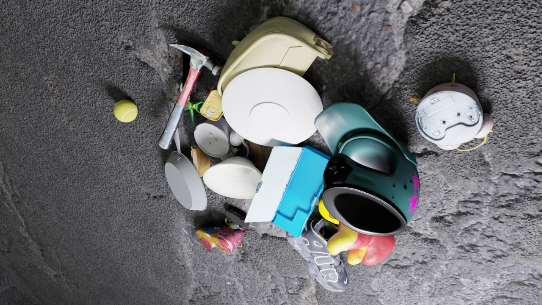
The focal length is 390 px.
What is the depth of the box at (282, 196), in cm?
99.3
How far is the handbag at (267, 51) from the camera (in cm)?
84.1
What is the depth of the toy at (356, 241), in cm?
94.6
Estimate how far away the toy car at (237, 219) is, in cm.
122.4
